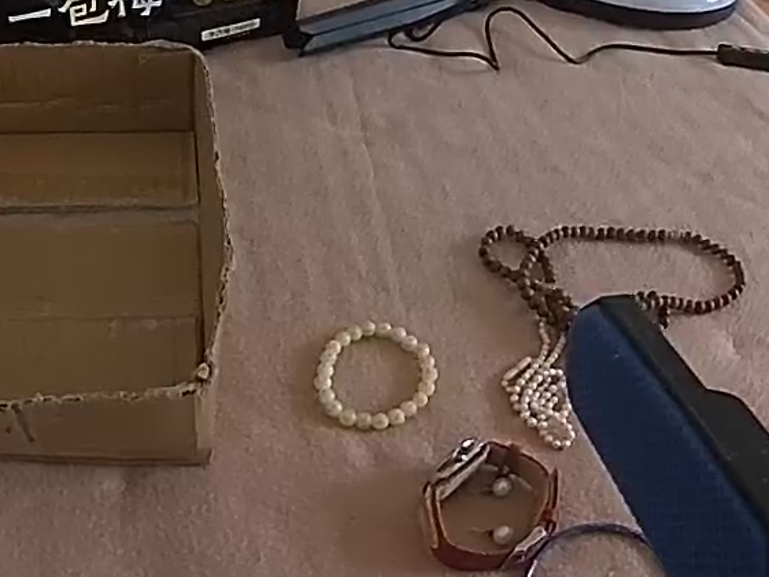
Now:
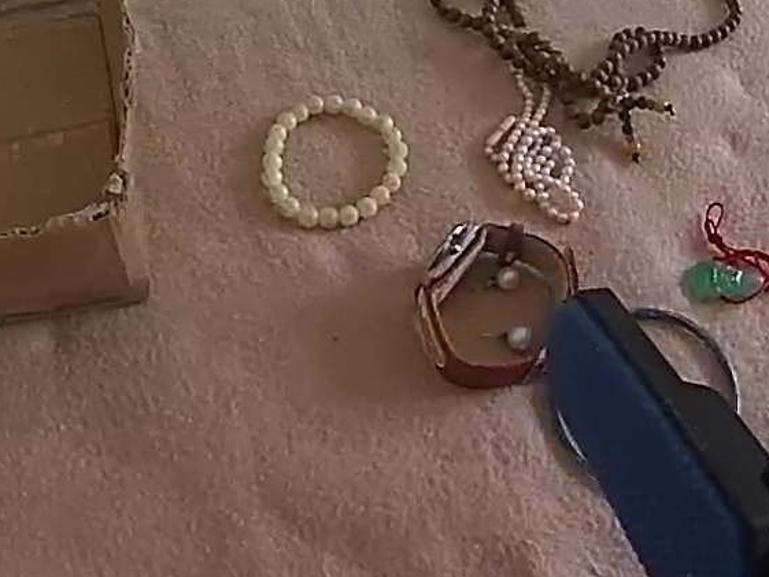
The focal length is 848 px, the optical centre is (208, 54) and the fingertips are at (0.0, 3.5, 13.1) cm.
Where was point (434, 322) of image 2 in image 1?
[435, 513]
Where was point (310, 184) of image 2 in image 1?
[353, 392]
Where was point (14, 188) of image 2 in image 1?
[107, 359]
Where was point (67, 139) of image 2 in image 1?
[159, 326]
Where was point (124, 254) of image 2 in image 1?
[198, 426]
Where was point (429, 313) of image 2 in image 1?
[432, 506]
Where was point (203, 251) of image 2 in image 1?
[257, 433]
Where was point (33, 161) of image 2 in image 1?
[127, 339]
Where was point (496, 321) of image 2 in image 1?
[486, 520]
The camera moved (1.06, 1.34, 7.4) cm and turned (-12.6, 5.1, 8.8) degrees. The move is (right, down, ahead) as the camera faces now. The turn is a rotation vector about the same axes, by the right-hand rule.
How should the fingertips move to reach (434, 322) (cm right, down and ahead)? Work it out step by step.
In image 1: (435, 513)
Lens distortion: too large to triangulate
Estimated depth ≈ 26.2 cm
Right of the camera ≈ 7.4 cm
Down from the camera ≈ 8.8 cm
From the fingertips = (right, down, depth) − fingertips = (7.4, 8.8, 26.2) − (0.0, 3.5, 13.1) = (7.4, 5.3, 13.1) cm
Is that point where the fingertips would close? no
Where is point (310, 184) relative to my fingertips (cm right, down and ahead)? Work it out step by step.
In image 1: (353, 392)
Lens distortion: too large to triangulate
Estimated depth ≈ 32.2 cm
Right of the camera = (x − centre x) × depth ÷ focal length = (310 − 208) × 32.2 ÷ 848 = 3.9 cm
Down from the camera = (y − centre y) × depth ÷ focal length = (184 − 54) × 32.2 ÷ 848 = 4.9 cm
From the fingertips = (right, down, depth) − fingertips = (3.9, 4.9, 32.2) − (0.0, 3.5, 13.1) = (3.9, 1.4, 19.1) cm
Is that point where the fingertips would close? no
